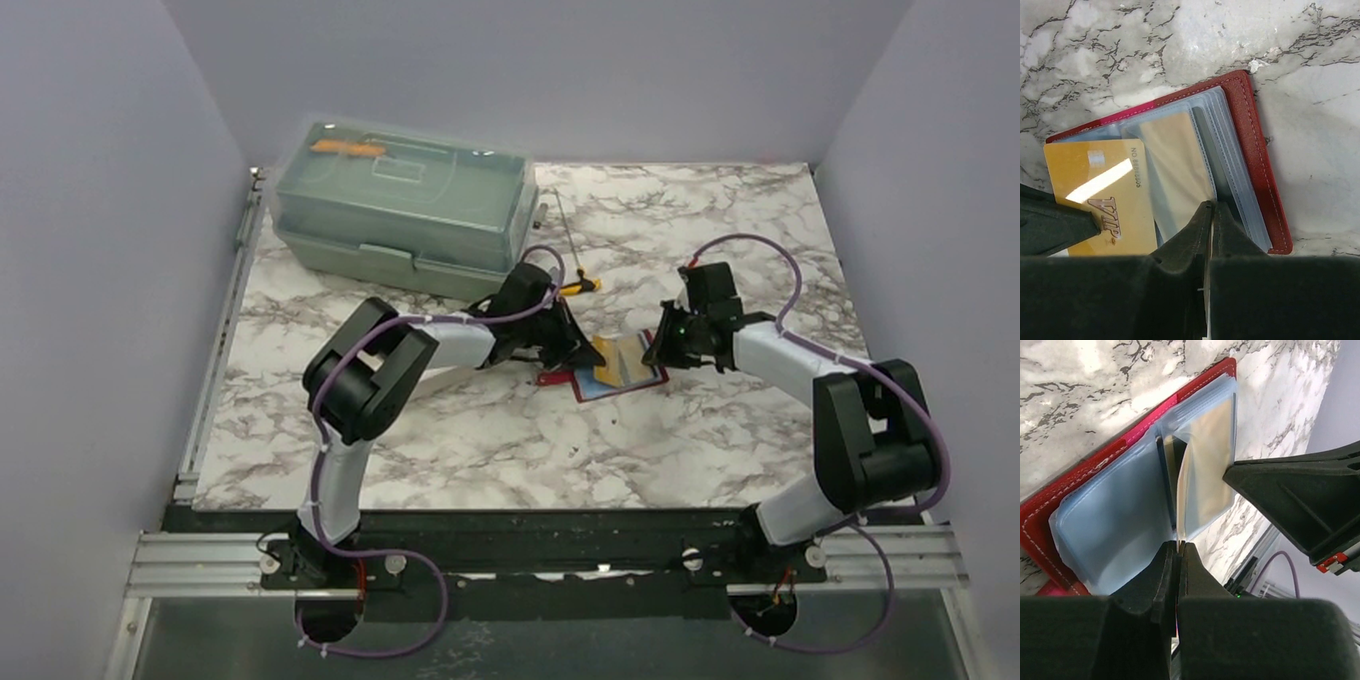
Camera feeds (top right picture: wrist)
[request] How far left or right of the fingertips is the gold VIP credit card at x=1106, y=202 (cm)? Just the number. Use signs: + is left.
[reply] +6.6
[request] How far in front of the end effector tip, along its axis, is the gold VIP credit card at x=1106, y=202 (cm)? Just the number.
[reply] 1.1
